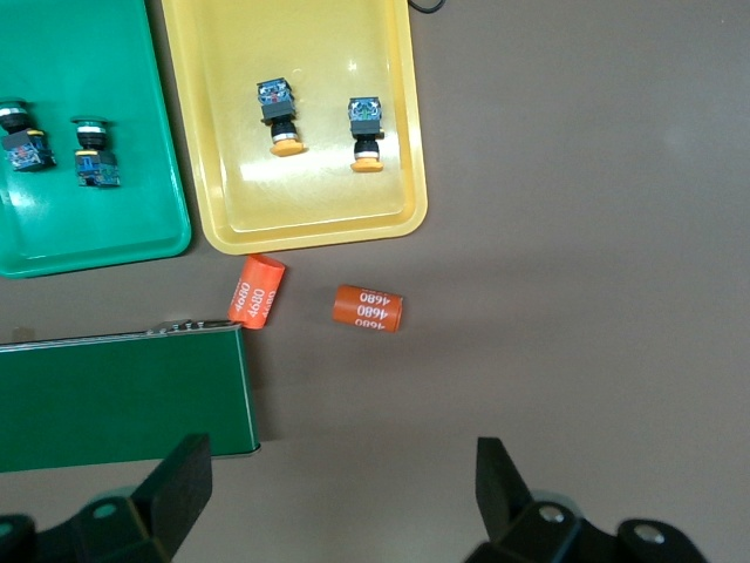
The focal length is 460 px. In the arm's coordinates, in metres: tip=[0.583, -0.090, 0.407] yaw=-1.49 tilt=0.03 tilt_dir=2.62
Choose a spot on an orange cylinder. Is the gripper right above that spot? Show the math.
Orange cylinder: at (363, 307)
Where the gripper would land: (371, 285)
Gap right in the image ≈ -0.008 m
Gap up in the image ≈ -0.021 m
Image right, in the arm's axes = (cos(yaw), sin(yaw)) = (cos(-1.49), sin(-1.49)) = (0.081, -0.997)
Image up, in the arm's axes = (-sin(yaw), cos(yaw)) = (0.997, 0.081)
Move = gap right × image right + gap up × image up = -0.008 × (0.081, -0.997) + (-0.021) × (0.997, 0.081) = (-0.022, 0.006) m
Goal = tip + move = (0.583, -0.090) + (-0.022, 0.006) = (0.561, -0.084) m
Length of the move = √((-0.022)² + 0.006²) = 0.023 m
Lined up (within 0.02 m)? 0.023 ≥ 0.02, so no
